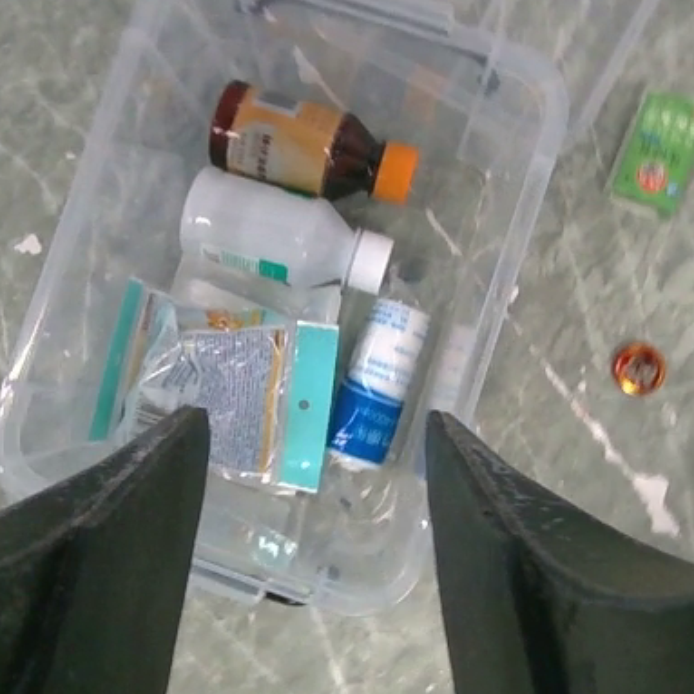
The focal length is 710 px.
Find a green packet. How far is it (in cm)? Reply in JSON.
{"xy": [658, 158], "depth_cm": 35.2}
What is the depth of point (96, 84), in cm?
38.6
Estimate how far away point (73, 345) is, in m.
0.289
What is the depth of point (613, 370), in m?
0.367
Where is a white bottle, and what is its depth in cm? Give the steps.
Pixel: (263, 231)
Endpoints: (185, 207), (386, 265)
Size in the image = sqrt((386 - 185)^2 + (265 - 207)^2) = 209 px
Physical size ≈ 9.9 cm
Depth = focal length * physical size / size in the image = 710 * 9.9 / 209 = 33.6 cm
